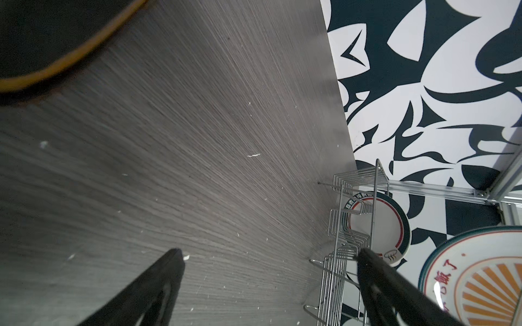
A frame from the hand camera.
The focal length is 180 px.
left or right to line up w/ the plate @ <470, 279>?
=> Right.
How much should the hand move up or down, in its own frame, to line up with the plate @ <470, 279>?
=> 12.7 cm down.
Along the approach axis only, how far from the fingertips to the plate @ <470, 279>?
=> Around 6.4 cm.
